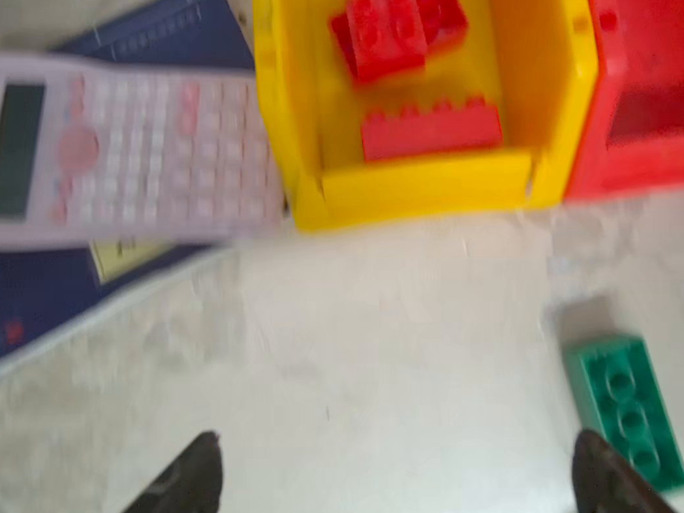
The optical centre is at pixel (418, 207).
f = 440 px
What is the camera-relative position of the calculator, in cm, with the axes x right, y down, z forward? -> -14.1, -2.0, 19.8
